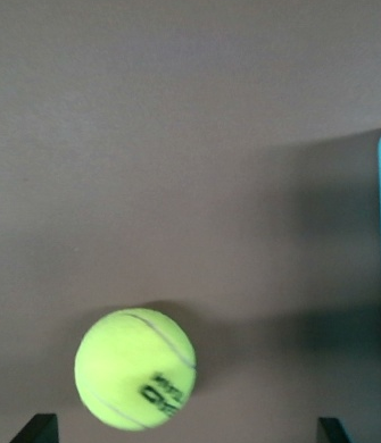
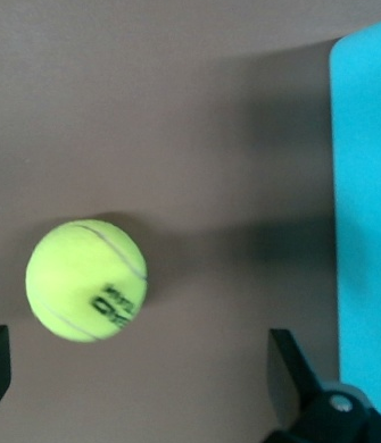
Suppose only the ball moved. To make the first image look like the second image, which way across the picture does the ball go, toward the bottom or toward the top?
Toward the top
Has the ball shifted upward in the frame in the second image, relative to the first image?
Yes
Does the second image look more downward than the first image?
Yes
